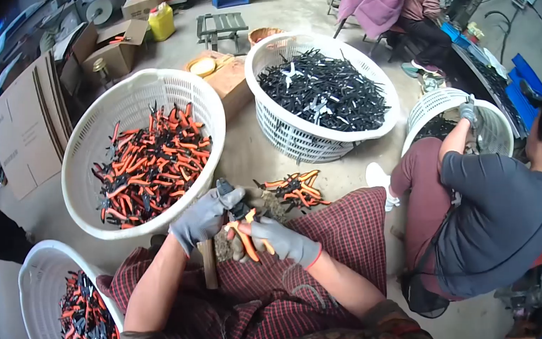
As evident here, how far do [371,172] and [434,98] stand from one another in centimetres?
49.8

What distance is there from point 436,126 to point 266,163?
0.95 m

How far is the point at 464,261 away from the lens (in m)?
0.35

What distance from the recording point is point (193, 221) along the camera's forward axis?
315mm

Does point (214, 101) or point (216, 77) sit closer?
point (214, 101)

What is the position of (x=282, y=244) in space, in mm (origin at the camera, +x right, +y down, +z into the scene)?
(18, 125, 348)

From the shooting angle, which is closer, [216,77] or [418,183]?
[418,183]

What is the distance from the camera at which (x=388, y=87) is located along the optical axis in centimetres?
86.1

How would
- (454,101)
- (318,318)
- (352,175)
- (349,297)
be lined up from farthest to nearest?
(352,175) > (454,101) > (318,318) > (349,297)

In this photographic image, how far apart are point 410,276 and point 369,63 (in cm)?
97.8

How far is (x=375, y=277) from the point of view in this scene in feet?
1.43

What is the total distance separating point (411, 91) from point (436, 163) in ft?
4.00

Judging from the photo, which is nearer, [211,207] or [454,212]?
[211,207]

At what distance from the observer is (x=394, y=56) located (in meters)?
1.60

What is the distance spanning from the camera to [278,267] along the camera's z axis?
0.53 meters

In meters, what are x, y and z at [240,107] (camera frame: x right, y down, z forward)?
(-0.155, -0.313, 1.063)

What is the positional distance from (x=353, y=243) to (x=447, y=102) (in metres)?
0.74

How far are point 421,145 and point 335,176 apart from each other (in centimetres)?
45.2

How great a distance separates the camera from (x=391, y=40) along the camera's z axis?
1685 mm

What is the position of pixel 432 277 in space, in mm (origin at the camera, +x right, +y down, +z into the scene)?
(501, 328, 477)

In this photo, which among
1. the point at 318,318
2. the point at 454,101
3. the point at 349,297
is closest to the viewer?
the point at 349,297

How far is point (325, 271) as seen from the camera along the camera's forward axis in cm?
34.3

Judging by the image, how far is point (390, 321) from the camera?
9.32 inches
